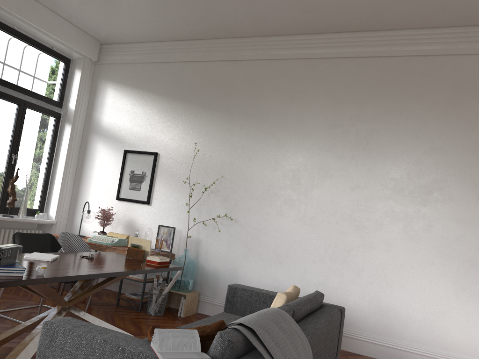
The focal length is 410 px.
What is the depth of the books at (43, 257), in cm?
376.1
